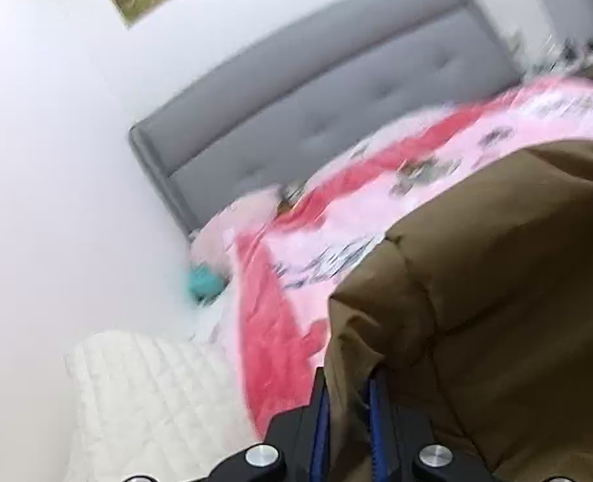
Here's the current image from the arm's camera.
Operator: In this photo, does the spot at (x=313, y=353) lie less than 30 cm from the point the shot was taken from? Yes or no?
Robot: no
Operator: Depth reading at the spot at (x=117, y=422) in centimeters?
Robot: about 31.4 cm
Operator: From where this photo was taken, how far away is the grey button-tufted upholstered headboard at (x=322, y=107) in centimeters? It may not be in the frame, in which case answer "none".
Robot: about 146.1 cm
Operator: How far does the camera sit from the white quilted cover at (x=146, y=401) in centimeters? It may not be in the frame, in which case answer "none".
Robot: about 34.8 cm
